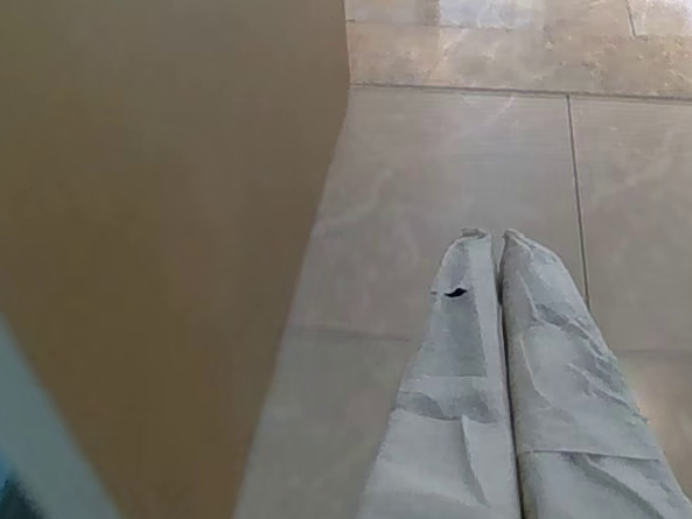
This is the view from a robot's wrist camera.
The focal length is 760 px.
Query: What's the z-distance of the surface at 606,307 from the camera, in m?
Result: 0.993 m
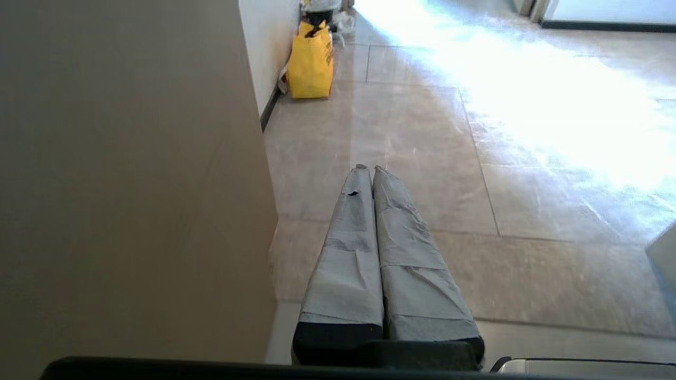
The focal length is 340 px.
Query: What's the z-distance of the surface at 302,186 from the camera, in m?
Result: 1.062 m
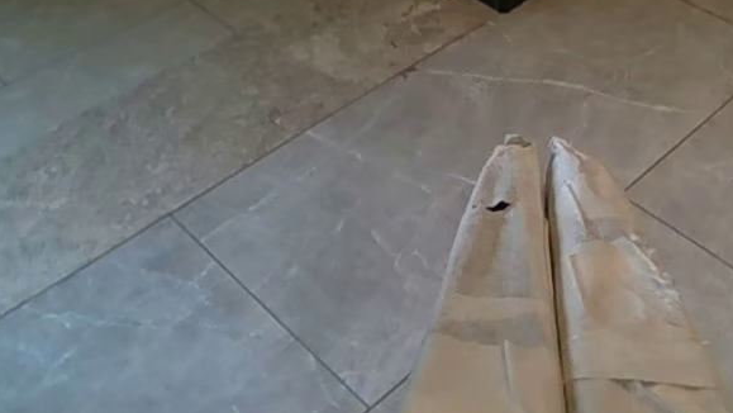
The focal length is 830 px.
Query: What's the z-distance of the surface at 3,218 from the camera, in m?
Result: 1.048 m
